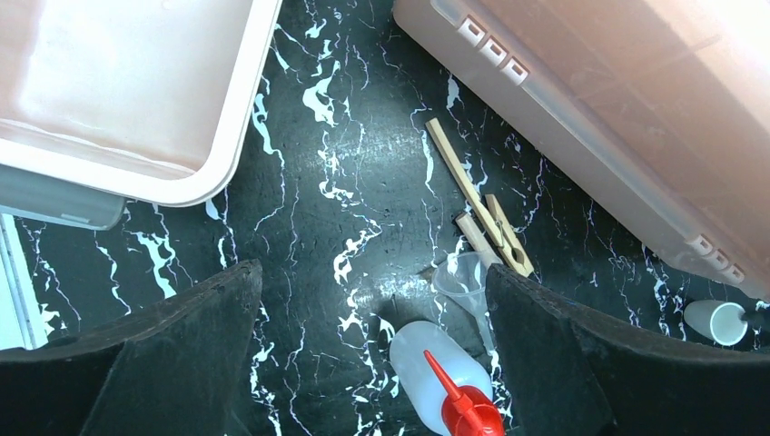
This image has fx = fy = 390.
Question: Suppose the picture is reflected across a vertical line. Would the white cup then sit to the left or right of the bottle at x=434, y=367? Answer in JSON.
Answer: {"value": "left"}

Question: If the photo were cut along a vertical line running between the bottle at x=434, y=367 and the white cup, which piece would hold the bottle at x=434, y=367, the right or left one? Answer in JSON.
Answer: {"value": "left"}

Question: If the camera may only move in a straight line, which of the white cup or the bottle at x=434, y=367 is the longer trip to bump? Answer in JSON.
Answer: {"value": "the white cup"}

